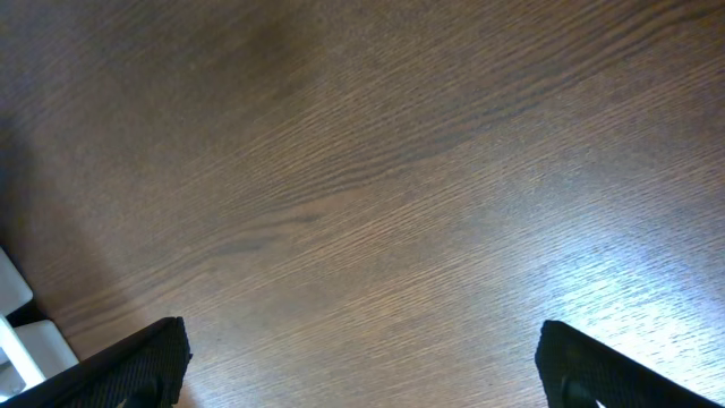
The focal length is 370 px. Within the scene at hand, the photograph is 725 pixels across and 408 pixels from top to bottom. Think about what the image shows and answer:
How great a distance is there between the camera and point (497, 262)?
0.256m

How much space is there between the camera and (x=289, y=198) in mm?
274

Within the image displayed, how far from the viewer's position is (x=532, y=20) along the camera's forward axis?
226mm

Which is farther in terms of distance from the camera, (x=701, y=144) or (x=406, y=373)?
(x=406, y=373)

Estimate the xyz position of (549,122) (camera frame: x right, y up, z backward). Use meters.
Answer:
(0.123, 0.051, -0.235)

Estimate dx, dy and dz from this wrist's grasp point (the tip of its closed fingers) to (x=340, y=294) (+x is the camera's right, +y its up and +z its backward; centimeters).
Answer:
(-1.4, -3.5, -18.6)

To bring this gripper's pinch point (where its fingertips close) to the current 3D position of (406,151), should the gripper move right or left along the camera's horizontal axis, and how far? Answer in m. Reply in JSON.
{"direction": "right", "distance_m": 0.032}

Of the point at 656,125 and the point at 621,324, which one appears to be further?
the point at 621,324

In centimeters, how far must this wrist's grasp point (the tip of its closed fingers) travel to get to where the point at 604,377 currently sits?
5.3

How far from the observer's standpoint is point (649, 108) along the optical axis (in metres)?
0.224

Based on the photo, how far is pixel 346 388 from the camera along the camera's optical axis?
0.294 metres

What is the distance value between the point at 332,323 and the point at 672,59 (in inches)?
11.14

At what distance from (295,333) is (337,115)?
6.83 inches

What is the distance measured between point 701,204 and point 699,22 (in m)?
0.108

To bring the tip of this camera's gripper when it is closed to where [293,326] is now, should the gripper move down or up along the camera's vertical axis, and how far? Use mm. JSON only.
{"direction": "down", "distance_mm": 64}

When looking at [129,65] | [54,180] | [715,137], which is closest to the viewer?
[715,137]

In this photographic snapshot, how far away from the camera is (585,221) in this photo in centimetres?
24.2

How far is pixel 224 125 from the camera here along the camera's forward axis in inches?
10.74

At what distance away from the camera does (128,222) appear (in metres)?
0.302

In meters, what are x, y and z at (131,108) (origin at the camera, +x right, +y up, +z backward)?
(-0.176, 0.073, -0.283)

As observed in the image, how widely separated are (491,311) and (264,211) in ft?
0.596

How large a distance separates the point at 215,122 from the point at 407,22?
15.4 centimetres

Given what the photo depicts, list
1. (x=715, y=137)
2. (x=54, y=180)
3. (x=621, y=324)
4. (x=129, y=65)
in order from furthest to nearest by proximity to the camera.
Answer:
(x=54, y=180)
(x=129, y=65)
(x=621, y=324)
(x=715, y=137)

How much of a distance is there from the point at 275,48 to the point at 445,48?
0.381 ft

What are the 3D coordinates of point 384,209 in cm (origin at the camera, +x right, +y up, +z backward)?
(1.8, -0.5, -26.3)

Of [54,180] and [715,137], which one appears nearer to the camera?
[715,137]

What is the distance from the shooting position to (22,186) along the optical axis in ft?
1.028
